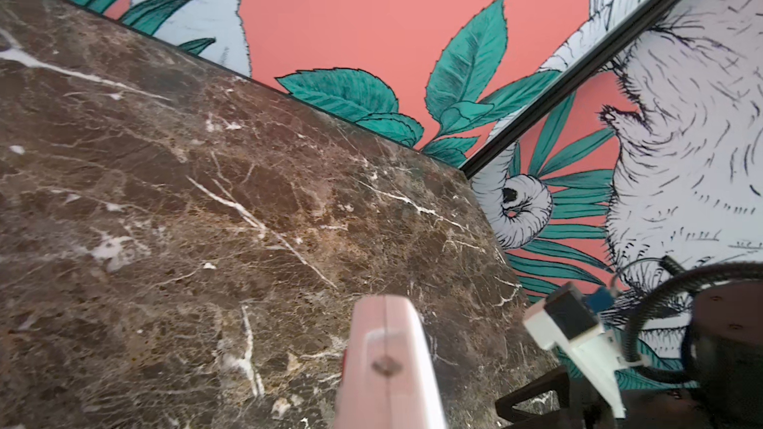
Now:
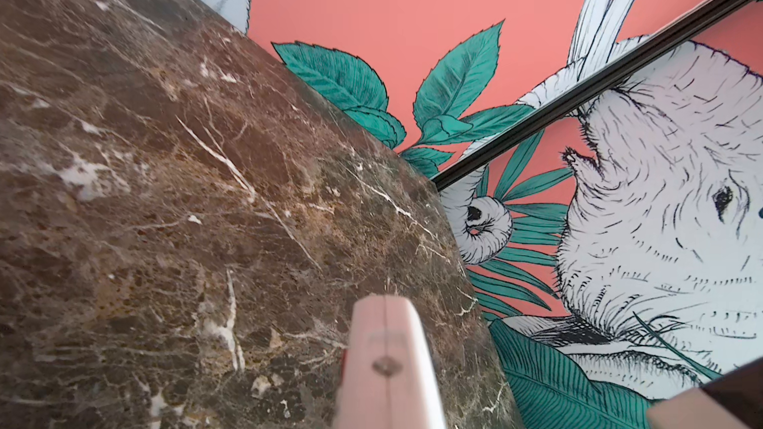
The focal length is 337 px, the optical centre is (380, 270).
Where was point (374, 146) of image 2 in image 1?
[389, 151]
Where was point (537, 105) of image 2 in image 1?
[564, 67]
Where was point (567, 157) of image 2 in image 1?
[606, 116]
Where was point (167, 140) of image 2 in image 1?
[180, 200]
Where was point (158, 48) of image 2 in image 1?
[166, 118]
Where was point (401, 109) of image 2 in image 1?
[414, 106]
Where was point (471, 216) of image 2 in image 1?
[507, 198]
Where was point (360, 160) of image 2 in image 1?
[374, 169]
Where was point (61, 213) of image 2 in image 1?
[95, 286]
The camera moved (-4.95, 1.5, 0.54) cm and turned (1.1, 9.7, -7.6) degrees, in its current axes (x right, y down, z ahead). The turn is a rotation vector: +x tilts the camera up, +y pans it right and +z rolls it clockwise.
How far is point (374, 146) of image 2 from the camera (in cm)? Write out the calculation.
Same point in image 1: (389, 151)
Lens distortion: small, but non-square pixels can throw off triangulation
Estimated depth ~ 60.4 cm
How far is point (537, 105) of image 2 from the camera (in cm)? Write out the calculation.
Same point in image 1: (564, 67)
Lens distortion: small, but non-square pixels can throw off triangulation
Estimated depth ~ 77.2 cm
